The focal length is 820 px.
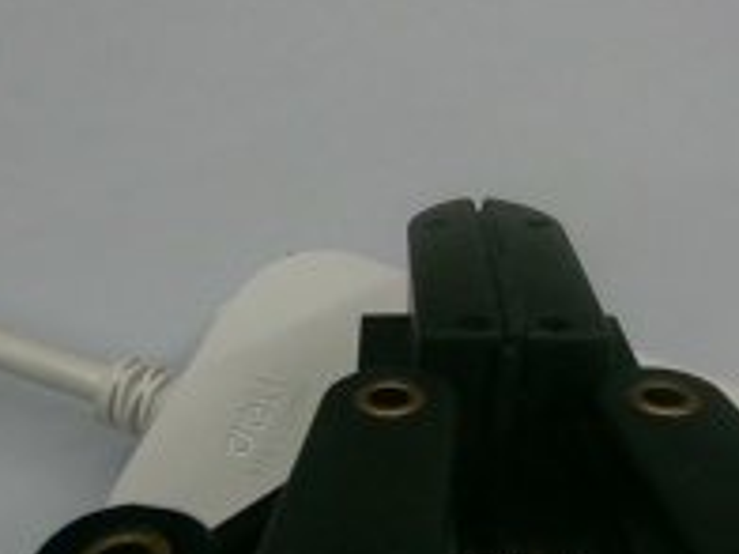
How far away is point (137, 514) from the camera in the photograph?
0.065m

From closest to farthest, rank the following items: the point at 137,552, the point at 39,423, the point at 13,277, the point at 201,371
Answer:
the point at 137,552, the point at 201,371, the point at 39,423, the point at 13,277

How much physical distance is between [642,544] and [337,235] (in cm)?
12.6

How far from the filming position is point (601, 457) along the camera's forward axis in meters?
0.074

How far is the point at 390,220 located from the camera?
0.186 m

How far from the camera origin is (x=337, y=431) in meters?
0.070

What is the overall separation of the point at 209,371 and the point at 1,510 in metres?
0.057

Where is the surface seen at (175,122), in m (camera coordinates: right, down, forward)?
(-0.047, -0.038, 0.206)

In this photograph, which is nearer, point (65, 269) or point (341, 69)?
point (65, 269)

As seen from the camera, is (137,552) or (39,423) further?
(39,423)

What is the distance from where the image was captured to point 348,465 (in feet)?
0.217

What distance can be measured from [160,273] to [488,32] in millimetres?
106

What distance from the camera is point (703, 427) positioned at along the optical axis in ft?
0.228

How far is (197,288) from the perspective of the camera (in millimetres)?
179

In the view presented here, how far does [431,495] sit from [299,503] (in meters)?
0.010

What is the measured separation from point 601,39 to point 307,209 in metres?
0.092

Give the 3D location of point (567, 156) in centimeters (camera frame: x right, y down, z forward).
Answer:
(4.7, -2.9, 19.3)

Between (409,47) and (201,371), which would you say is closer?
(201,371)

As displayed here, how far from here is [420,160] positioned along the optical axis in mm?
195

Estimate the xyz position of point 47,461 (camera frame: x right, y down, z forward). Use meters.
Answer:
(-0.061, 0.035, 0.159)

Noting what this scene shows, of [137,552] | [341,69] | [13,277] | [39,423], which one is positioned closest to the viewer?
[137,552]

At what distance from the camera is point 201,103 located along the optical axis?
20.9 centimetres

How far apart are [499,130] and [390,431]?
0.141 m
